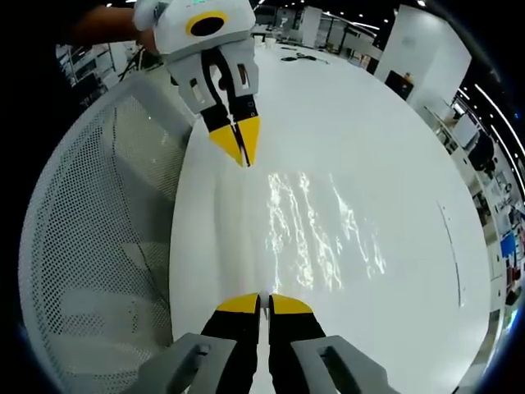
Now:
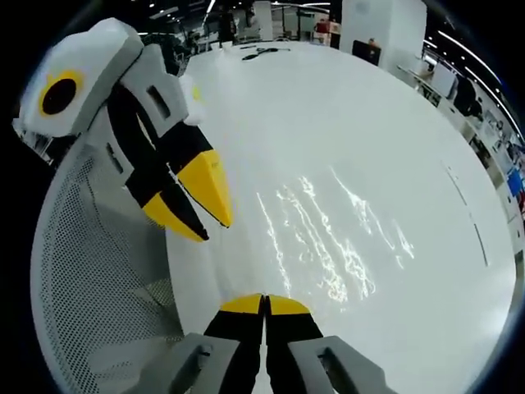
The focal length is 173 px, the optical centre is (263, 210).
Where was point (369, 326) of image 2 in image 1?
[327, 321]
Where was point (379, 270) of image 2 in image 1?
[348, 273]
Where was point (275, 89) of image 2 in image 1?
[303, 94]
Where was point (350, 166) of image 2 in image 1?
[347, 178]
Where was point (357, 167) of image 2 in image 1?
[353, 180]
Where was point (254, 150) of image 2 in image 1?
[268, 139]
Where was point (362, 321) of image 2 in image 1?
[322, 314]
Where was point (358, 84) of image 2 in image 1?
[381, 114]
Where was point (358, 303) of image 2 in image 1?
[322, 294]
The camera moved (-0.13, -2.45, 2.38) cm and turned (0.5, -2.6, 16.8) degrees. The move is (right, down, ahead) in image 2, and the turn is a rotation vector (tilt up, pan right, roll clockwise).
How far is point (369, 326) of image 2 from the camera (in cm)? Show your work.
In image 1: (327, 321)
Lens distortion: too large to triangulate
Depth ≈ 13.1 cm
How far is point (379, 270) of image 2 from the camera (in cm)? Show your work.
In image 1: (348, 273)
Lens distortion: too large to triangulate
Depth ≈ 15.9 cm
